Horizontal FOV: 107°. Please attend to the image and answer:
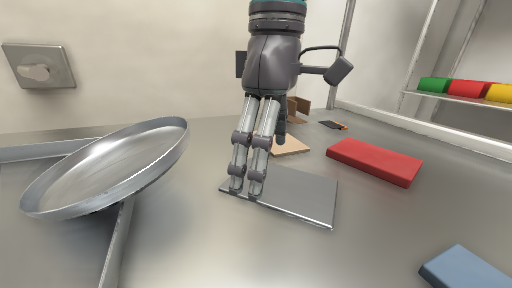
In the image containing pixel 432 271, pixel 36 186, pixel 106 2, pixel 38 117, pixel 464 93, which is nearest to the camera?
pixel 432 271

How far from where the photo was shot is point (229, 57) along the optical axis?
3.054 ft

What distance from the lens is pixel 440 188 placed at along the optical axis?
345mm

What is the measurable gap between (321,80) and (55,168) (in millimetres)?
1336

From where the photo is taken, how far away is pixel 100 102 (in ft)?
2.624

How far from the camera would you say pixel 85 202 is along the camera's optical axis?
0.654ft

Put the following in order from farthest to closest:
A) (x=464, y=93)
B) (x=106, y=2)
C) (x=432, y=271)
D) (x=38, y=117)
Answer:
(x=464, y=93) → (x=38, y=117) → (x=106, y=2) → (x=432, y=271)

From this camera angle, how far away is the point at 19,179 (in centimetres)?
31.5

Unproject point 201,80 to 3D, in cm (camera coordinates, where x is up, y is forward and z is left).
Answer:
(30.7, 92.2, 26.4)

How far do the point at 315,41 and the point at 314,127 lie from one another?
80.3cm

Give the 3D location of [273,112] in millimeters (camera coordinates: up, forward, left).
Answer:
(32, 194, -18)

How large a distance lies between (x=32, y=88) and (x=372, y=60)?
1860 mm

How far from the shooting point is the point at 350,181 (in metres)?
0.354

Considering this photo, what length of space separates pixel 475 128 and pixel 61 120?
2323 mm

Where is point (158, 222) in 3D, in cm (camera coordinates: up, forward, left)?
(-10.4, 25.2, 12.9)

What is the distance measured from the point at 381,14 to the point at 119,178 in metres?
1.704

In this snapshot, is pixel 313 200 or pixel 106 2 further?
pixel 106 2

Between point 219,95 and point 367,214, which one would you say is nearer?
point 367,214

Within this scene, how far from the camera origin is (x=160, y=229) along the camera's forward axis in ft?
0.795

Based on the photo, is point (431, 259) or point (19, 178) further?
point (19, 178)

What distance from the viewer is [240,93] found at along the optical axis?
1.026m

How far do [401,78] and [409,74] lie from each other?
0.555 metres

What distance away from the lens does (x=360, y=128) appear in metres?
0.631
